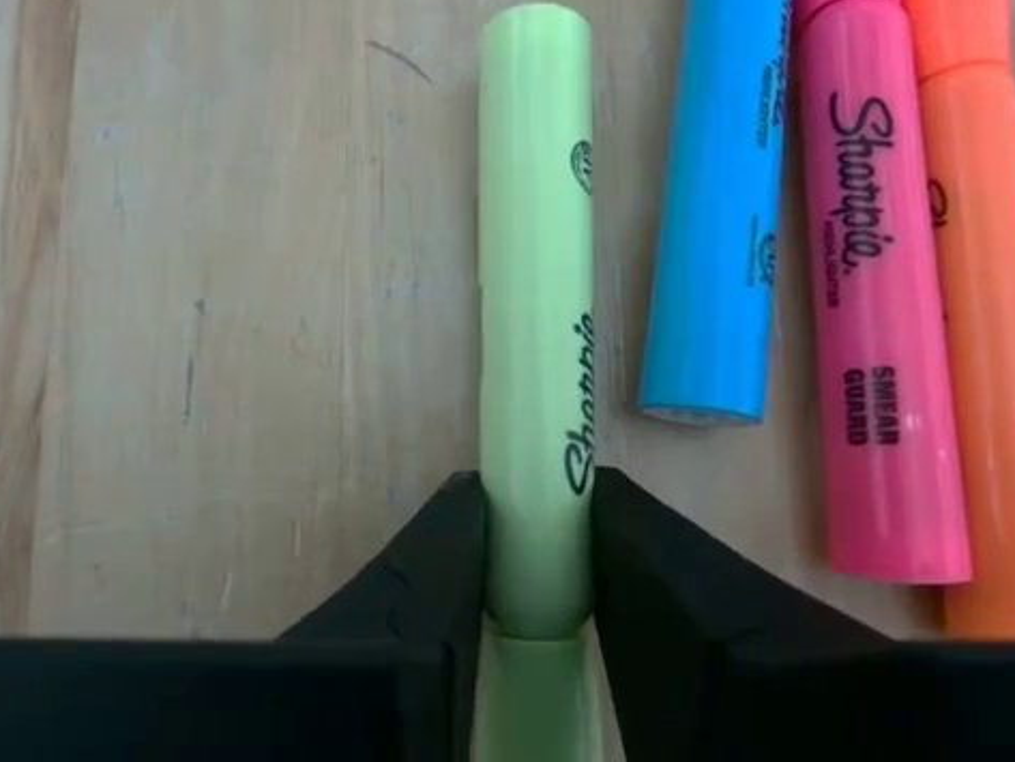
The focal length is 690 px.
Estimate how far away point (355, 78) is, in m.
0.11
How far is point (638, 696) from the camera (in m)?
0.08
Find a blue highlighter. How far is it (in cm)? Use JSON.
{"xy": [726, 204], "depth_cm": 9.6}
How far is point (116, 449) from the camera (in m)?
0.10
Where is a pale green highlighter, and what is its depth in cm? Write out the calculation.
Position in the image: (535, 290)
Opposite edges: (481, 382), (593, 382)
Span in the image = 593 − 481 = 112 px
Actual span ≈ 1.5 cm
Distance from the camera = focal length × actual span ÷ span in the image = 690 × 1.5 ÷ 112 = 9.2 cm
